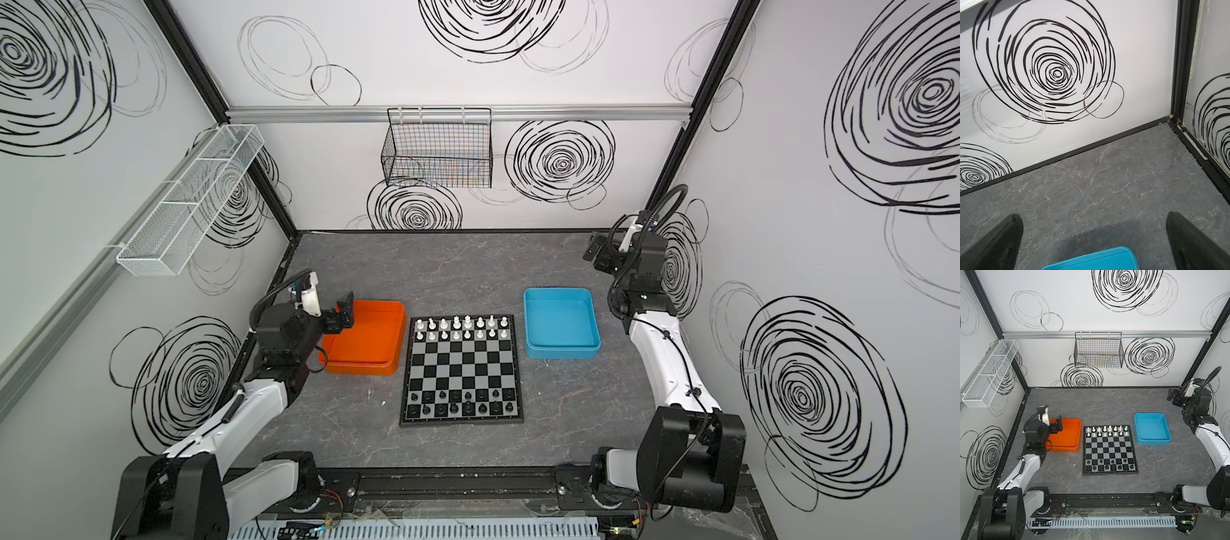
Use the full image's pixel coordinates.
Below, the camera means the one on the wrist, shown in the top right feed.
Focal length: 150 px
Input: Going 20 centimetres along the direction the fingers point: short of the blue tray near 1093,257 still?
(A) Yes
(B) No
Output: B
